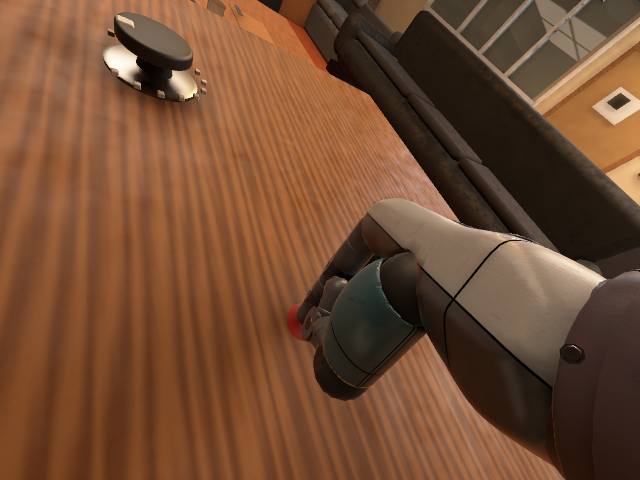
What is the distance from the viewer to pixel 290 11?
3.702m

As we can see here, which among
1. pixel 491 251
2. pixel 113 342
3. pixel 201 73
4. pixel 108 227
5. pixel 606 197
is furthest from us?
pixel 606 197

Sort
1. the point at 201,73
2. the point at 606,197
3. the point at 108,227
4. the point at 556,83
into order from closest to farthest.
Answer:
the point at 108,227 < the point at 201,73 < the point at 606,197 < the point at 556,83

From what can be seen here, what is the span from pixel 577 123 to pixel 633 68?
0.621 metres

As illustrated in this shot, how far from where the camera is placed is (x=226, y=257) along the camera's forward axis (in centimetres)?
20.9

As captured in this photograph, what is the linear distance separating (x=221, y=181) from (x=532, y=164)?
3.126m

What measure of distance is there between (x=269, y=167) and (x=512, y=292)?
0.289m

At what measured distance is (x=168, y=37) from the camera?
262 mm

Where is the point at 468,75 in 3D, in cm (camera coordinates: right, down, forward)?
(169.8, -188.1, 273.9)

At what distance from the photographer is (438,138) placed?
2.335 meters

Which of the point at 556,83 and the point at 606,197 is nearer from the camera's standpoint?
the point at 606,197

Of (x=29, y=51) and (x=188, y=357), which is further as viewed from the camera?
(x=29, y=51)

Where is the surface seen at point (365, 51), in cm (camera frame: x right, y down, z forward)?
(56.2, -232.8, 295.8)

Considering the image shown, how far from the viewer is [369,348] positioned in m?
0.098

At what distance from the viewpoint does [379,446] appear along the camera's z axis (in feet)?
0.633

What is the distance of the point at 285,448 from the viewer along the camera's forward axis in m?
0.159

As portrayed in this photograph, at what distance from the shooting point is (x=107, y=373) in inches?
5.26

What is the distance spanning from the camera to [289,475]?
15.3cm

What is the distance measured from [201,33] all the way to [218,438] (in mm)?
542

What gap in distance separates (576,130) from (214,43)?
14.598 ft

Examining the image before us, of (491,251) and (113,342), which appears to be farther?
(113,342)

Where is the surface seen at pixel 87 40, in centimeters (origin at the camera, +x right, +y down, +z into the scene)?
(-24.8, -21.2, 25.5)

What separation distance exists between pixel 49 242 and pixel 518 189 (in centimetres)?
323.3
